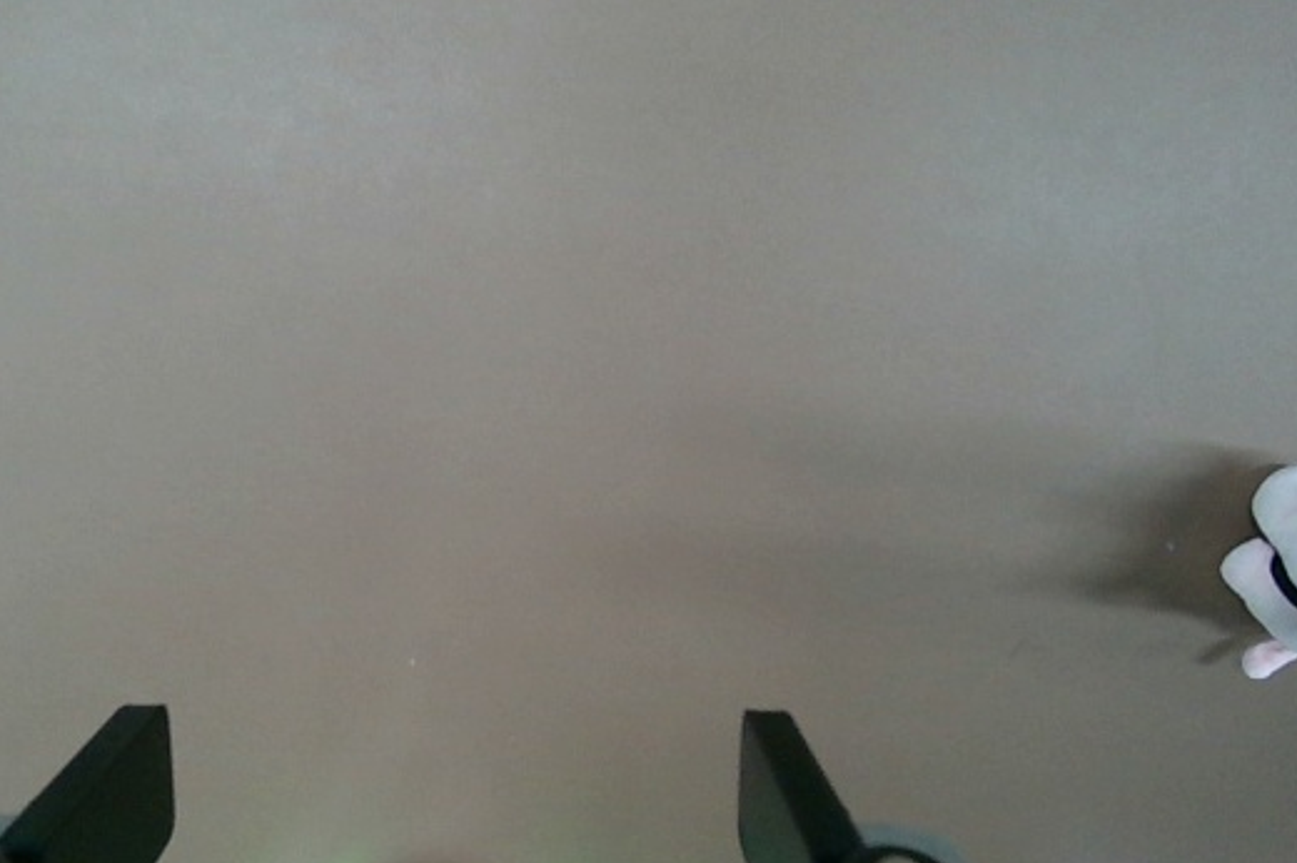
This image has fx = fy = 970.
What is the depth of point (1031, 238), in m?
0.631
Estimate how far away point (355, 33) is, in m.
0.627
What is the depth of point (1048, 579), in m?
0.670
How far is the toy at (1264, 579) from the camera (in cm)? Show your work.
Actual size ≈ 13.3 cm
Edges: (1264, 480), (1264, 677)
Size in pixels = 677 - 480 = 197 px
Depth = focal length × actual size / size in pixels = 970 × 13.3 / 197 = 65.5 cm
